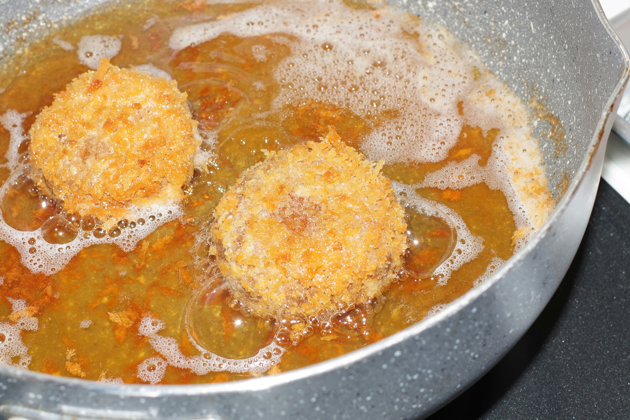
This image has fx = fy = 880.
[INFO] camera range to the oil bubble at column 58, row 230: 342 millimeters.
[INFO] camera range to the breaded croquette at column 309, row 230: 318 millimeters.
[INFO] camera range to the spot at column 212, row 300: 328 millimeters.
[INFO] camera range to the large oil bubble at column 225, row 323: 323 millimeters.
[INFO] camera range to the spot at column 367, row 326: 319 millimeters.
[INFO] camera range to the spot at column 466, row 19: 385 millimeters.
